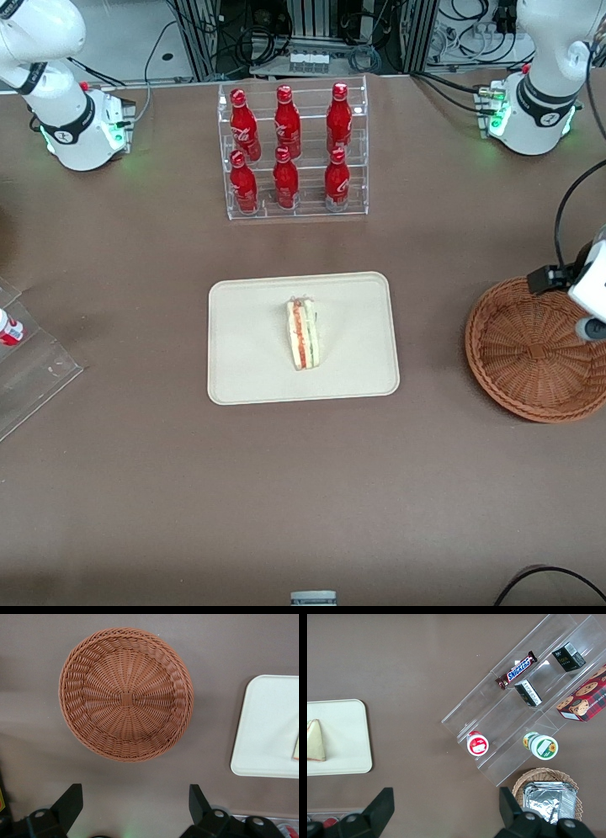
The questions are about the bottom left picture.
Question: How wide must the gripper open to fit around the reddish-brown woven basket at pixel (126, 694)?
[A] 11.3 in
[B] 5.6 in
[C] 23.0 in
Answer: A

Question: Say how far the reddish-brown woven basket at pixel (126, 694) is from the tray at pixel (266, 726).
[A] 3.8 in
[B] 1.9 in
[C] 7.2 in
[D] 14.0 in
Answer: D

